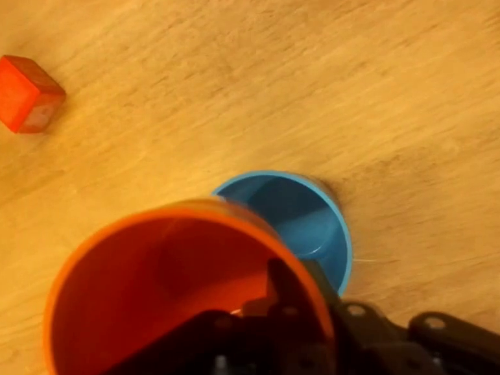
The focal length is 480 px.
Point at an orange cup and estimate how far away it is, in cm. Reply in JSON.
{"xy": [170, 265], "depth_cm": 20.1}
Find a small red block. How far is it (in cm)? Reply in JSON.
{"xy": [24, 96], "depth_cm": 30.9}
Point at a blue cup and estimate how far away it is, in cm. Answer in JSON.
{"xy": [292, 202], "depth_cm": 28.1}
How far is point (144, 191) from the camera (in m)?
0.329
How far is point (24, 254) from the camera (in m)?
0.376
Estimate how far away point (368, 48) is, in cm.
26.3
